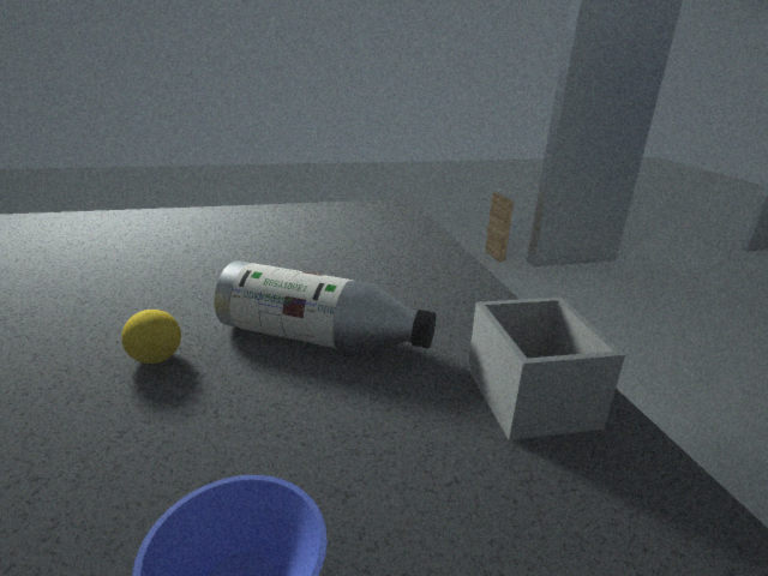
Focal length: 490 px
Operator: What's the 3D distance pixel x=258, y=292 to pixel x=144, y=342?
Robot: 3.6 inches
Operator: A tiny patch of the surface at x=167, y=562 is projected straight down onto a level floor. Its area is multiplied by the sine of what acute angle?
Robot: 38 deg
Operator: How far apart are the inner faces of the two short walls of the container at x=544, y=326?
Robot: 2.8 inches
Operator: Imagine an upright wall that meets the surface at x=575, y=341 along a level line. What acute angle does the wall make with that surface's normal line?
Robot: 90 deg
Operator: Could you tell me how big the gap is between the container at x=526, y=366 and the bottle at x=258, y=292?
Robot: 1.3 inches
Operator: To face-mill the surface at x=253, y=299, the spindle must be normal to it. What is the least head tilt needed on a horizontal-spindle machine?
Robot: 27 deg
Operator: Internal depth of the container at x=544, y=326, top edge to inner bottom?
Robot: 2.2 inches
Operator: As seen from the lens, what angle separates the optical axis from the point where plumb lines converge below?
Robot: 64 deg
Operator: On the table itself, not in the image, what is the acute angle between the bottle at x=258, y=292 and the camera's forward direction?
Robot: 73 deg
